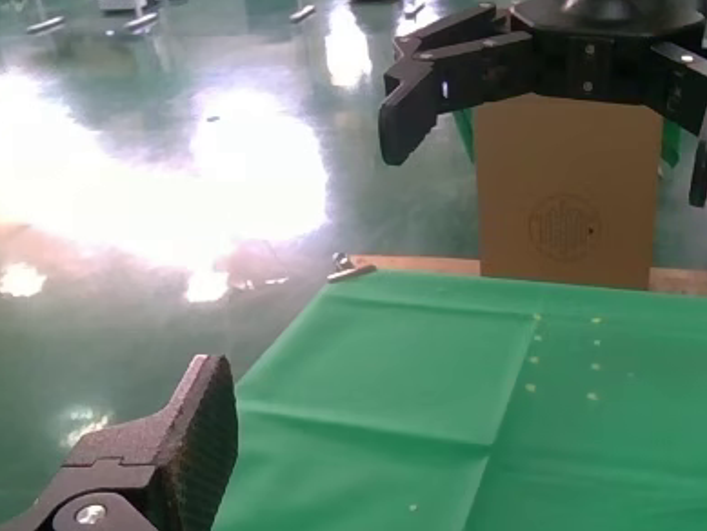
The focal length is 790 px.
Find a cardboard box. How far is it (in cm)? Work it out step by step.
Pixel: (566, 150)
Endpoints: (476, 182), (657, 198)
Span in pixels = √((657 − 476)² + (198 − 182)²) = 182 px
Actual span ≈ 42.5 cm
Distance = focal length × actual span / span in pixels = 790 × 42.5 / 182 = 184.5 cm
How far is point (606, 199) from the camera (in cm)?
186.6
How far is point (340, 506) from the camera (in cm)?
77.0
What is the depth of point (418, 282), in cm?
113.0
